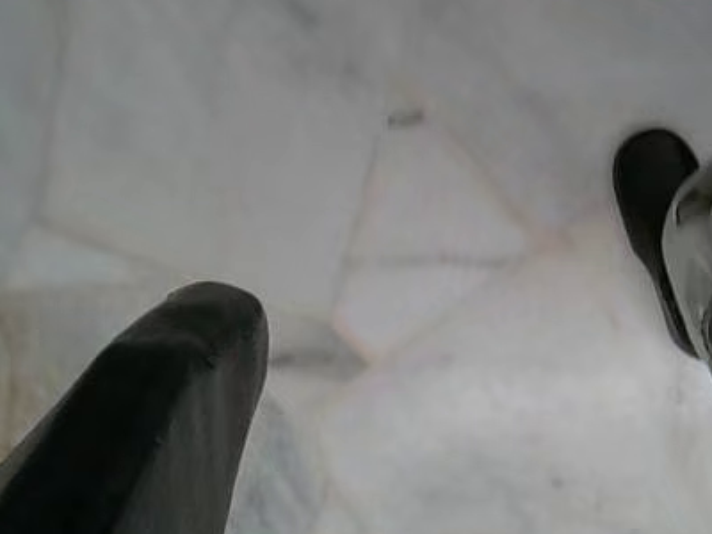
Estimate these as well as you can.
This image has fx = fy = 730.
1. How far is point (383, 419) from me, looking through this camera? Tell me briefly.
Close to 26.9 inches.
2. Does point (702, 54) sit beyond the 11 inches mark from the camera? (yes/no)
yes
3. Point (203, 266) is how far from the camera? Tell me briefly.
About 27.5 inches.
